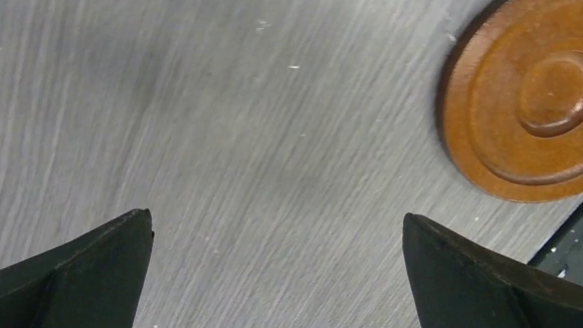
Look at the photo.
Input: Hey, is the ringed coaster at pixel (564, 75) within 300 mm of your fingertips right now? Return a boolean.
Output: True
